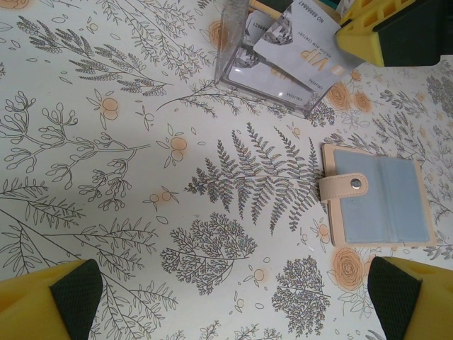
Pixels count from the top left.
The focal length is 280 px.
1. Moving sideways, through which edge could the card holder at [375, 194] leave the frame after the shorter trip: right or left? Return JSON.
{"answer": "right"}
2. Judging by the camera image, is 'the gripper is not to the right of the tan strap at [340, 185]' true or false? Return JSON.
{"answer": "true"}
